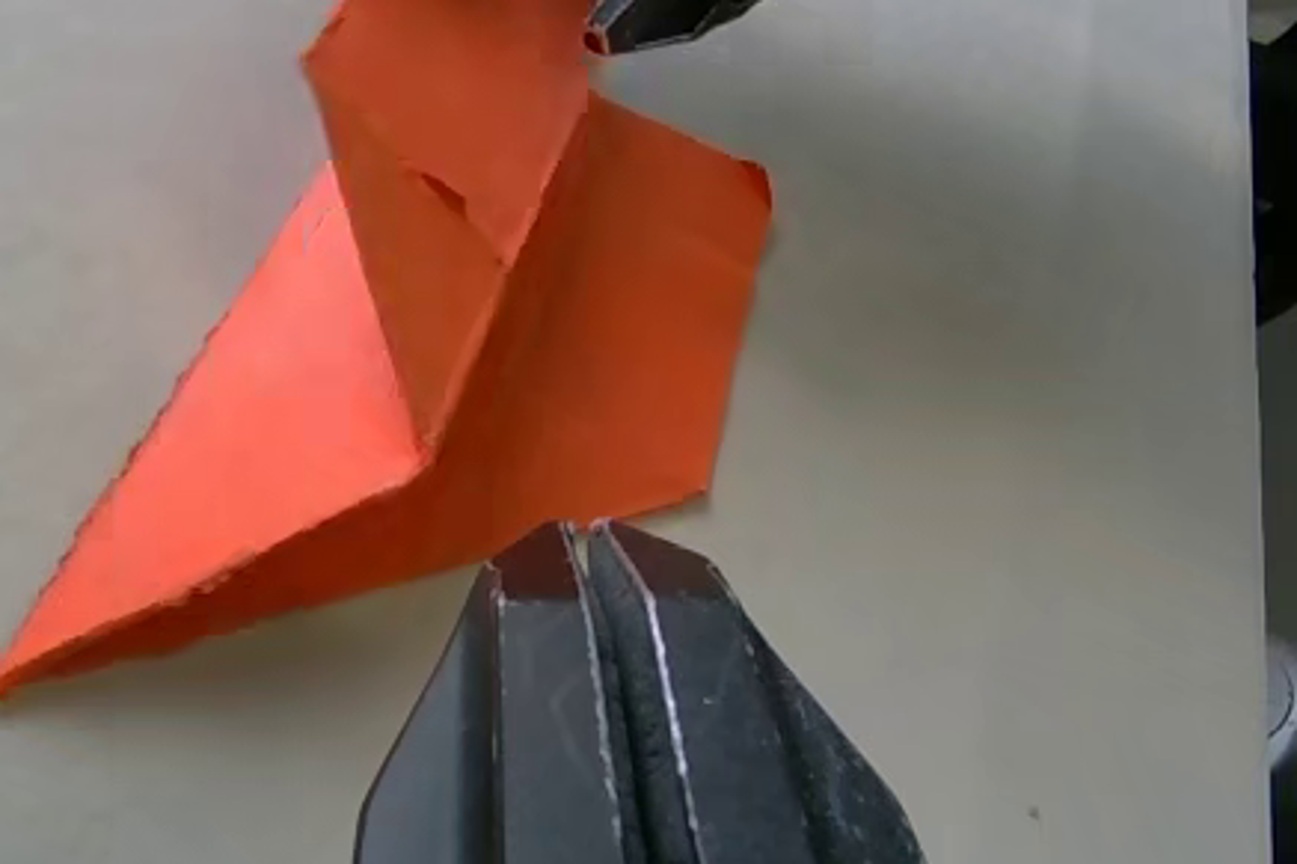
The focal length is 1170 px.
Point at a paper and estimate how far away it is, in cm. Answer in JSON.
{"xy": [476, 345], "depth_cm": 15.3}
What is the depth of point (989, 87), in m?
0.28
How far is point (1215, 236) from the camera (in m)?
0.28
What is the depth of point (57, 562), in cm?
13.8
